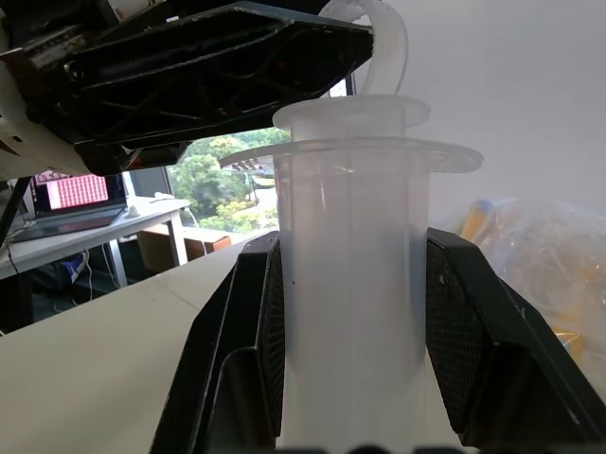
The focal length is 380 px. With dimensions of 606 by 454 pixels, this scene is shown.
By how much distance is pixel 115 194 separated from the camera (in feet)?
3.194

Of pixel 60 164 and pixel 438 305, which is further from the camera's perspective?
pixel 60 164

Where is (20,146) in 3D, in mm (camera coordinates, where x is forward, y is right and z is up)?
(115, -86, 25)

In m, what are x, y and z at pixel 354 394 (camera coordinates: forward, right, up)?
(0.084, 0.013, -0.038)

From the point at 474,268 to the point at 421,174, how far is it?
0.023 meters

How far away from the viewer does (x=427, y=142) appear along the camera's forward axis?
7.6 centimetres

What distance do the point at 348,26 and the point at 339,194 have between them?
37 mm

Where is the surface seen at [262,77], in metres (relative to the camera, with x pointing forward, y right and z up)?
(0.086, -0.008, 0.034)

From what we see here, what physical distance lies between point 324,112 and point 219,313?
0.046 meters

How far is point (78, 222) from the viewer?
943 millimetres

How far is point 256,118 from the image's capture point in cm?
9.6

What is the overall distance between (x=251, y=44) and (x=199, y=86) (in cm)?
1.7

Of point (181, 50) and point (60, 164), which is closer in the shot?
point (181, 50)

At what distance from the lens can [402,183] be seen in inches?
3.10

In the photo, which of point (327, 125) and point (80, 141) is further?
point (80, 141)

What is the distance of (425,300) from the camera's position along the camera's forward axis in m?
0.083

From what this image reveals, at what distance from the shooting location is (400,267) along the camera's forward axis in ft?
0.264

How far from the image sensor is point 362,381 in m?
0.084

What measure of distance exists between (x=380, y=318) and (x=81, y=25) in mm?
112

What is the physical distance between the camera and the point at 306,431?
0.090 meters
